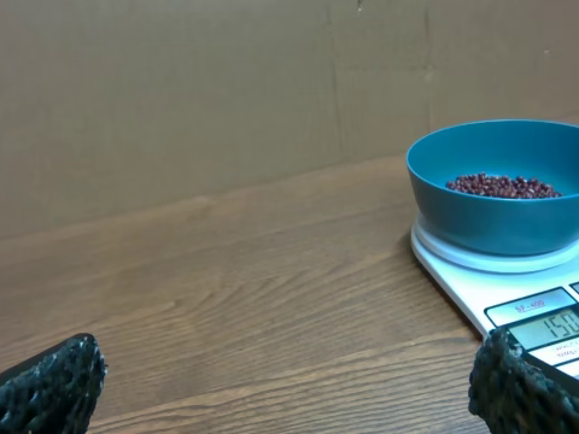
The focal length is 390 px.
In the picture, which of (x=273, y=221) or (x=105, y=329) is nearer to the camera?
(x=105, y=329)

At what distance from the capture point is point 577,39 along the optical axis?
0.606 m

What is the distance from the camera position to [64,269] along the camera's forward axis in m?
0.490

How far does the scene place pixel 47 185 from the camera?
1.908 ft

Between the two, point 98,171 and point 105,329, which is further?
point 98,171

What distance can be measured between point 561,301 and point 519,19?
0.489 meters

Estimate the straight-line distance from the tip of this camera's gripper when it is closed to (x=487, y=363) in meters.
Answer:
0.048

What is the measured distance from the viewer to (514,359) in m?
0.082

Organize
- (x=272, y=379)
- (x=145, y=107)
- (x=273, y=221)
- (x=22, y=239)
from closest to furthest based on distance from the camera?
(x=272, y=379), (x=273, y=221), (x=145, y=107), (x=22, y=239)

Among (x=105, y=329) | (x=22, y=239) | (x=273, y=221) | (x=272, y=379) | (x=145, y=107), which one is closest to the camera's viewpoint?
(x=272, y=379)

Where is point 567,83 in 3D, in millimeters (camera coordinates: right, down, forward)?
(461, -221, 637)

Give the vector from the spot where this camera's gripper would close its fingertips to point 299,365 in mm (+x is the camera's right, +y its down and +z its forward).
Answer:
(7, 81, 205)

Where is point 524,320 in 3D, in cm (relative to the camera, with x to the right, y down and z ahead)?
(16.9, 7.4, 27.7)

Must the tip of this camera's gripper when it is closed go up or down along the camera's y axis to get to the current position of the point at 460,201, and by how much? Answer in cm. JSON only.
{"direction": "up", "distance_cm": 4.5}

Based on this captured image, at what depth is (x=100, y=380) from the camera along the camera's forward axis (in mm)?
98

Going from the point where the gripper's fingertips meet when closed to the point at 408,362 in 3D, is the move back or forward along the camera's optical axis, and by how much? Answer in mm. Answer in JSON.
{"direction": "forward", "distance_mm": 190}

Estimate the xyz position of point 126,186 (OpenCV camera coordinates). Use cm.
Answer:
(-24.9, -4.7, 60.1)

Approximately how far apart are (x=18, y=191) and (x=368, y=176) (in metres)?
0.515

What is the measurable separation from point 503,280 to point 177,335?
280 millimetres

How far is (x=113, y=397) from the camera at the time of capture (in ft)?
1.001

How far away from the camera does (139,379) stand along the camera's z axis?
316 millimetres

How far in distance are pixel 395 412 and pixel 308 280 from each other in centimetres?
15.7

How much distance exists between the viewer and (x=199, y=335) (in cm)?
34.6

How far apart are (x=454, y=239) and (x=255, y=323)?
0.607 feet

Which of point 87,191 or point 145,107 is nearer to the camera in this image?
point 145,107

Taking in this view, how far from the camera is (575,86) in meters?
0.641

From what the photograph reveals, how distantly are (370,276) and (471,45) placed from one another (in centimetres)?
42.8
